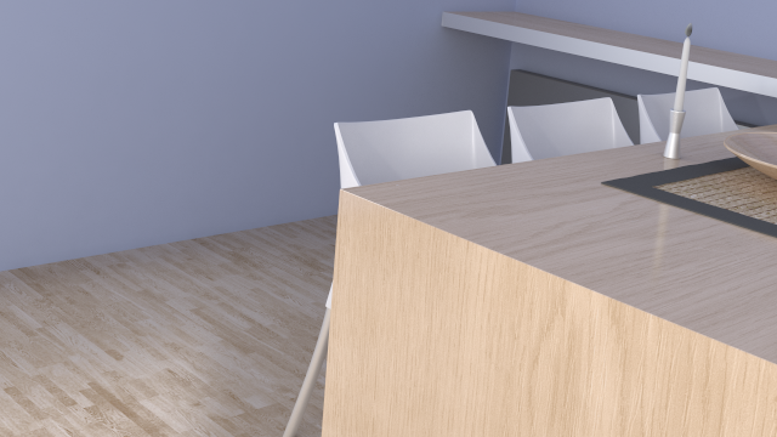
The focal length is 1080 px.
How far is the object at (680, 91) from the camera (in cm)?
273.5
